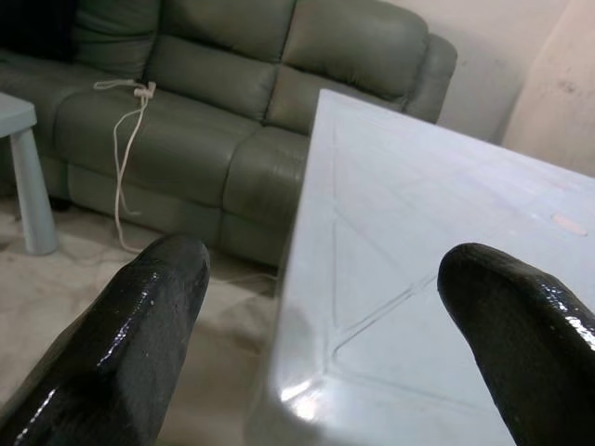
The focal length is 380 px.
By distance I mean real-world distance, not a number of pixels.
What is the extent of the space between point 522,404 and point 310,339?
137mm

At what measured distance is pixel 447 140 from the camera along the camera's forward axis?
0.768 metres

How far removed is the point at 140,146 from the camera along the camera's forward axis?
3.455 feet

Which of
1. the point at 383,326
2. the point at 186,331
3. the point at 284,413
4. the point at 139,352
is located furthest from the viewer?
the point at 383,326

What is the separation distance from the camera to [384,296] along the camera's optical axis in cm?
25.7

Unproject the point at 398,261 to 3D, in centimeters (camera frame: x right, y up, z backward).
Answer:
(7.8, -3.3, -30.4)

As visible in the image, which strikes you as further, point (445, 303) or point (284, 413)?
point (284, 413)

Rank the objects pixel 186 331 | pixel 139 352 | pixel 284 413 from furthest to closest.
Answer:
1. pixel 284 413
2. pixel 186 331
3. pixel 139 352

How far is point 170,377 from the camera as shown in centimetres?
7.7

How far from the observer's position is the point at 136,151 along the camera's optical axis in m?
1.056

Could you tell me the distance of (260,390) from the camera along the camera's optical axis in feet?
0.559

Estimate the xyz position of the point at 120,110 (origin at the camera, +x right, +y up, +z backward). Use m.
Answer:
(-0.523, 0.321, -1.091)

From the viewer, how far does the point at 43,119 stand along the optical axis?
3.425ft

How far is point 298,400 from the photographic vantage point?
0.547 ft

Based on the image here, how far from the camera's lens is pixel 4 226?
3.793 ft

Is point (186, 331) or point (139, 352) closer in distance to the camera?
point (139, 352)

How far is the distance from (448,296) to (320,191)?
0.280m

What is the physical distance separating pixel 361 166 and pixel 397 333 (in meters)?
0.287

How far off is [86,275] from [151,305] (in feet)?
3.928

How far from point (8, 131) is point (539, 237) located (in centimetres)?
106.5

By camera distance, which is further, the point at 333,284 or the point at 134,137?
the point at 134,137

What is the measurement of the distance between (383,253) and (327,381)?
0.148 meters

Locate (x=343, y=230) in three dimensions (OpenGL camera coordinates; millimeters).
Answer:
(35, -8, -319)
